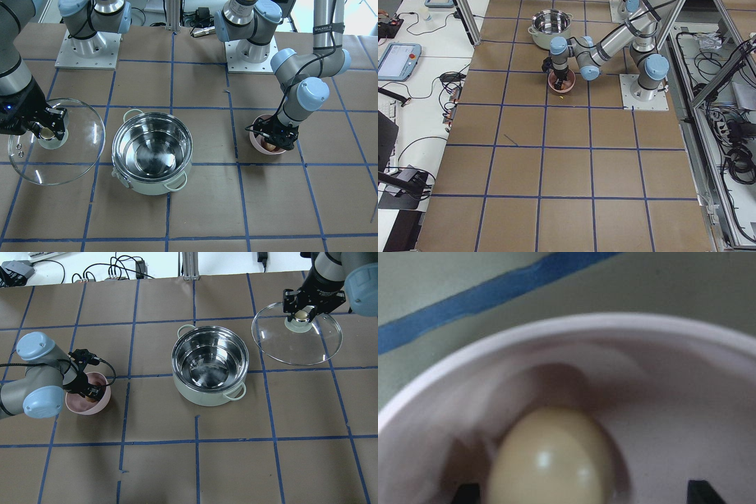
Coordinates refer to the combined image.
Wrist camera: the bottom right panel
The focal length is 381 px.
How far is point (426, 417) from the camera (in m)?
0.150
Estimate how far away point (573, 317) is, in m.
0.151
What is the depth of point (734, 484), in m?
0.167
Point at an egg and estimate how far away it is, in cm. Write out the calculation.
Position in the image: (546, 482)
Endpoints: (487, 481), (614, 481)
Apparent size = 614 - 487 = 127 px
Physical size ~ 5.1 cm
Depth = focal length * physical size / apparent size = 381 * 5.1 / 127 = 15.3 cm
